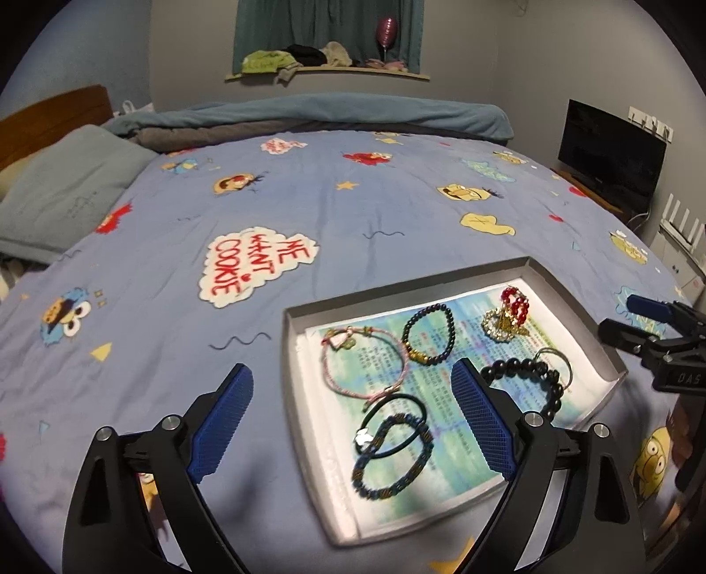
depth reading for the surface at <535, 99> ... 1.284m
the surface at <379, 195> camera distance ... 0.474m
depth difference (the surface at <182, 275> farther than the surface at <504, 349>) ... 0.067m
